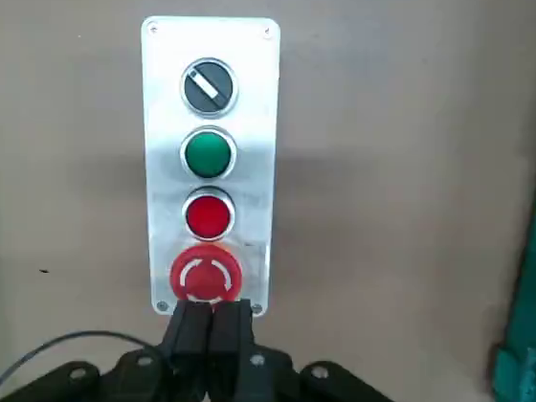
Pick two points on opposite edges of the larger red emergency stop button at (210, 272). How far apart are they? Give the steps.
True span ~ 3.7 cm
Edge pixels: (170, 272), (241, 272)
Span in the image = 241 - 170 = 71 px
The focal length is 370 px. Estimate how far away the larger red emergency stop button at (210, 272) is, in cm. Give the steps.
Distance = focal length * true span / span in the image = 370 * 3.7 / 71 = 19.3 cm
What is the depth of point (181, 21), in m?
0.183
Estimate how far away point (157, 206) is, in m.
0.206
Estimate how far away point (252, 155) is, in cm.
19.9
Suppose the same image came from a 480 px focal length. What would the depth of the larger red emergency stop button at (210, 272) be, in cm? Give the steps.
Distance = focal length * true span / span in the image = 480 * 3.7 / 71 = 25.0 cm
